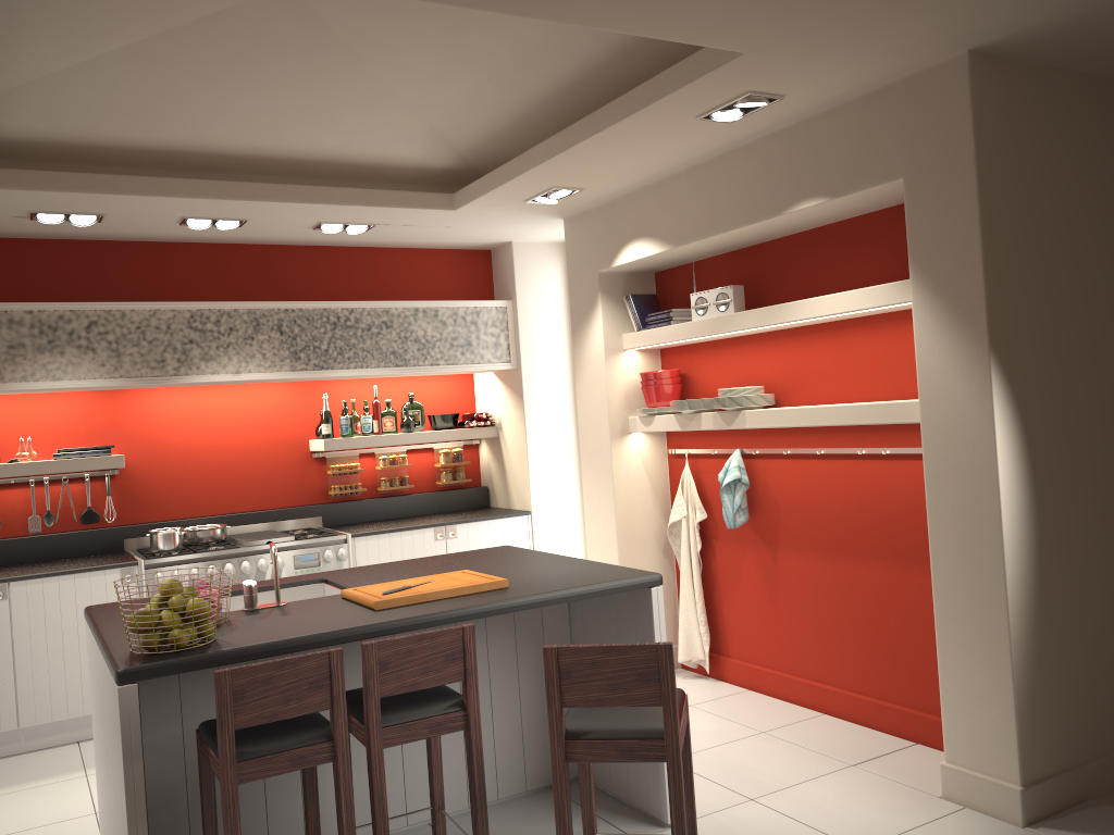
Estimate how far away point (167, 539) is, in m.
5.949
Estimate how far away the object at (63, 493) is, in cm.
628.4
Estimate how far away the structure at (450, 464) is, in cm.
759.2
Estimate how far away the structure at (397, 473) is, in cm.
735.4
